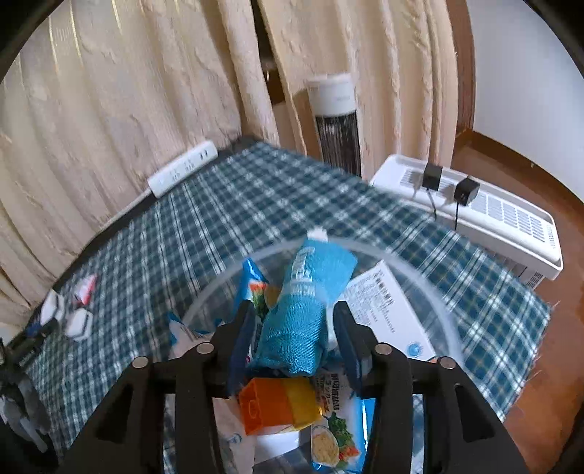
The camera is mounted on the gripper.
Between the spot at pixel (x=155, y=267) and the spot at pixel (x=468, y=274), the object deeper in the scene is the spot at pixel (x=155, y=267).
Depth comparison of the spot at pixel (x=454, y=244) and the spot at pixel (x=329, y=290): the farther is the spot at pixel (x=454, y=244).
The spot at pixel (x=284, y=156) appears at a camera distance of 403 mm.
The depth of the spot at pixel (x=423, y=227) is 221 mm.
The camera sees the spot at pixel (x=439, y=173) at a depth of 423 mm.
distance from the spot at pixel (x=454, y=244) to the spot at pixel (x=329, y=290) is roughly 161 mm
